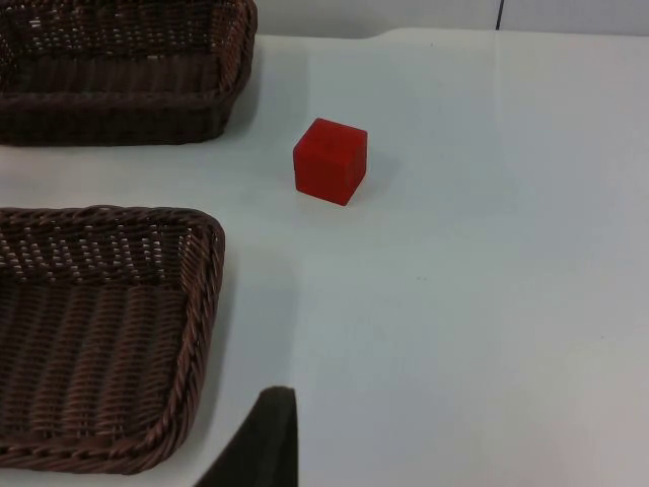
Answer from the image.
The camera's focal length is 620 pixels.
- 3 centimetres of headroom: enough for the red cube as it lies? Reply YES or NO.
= NO
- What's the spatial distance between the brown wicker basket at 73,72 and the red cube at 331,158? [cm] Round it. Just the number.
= 33
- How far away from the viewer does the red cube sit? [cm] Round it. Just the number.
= 51
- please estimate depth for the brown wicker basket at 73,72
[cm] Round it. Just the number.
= 66
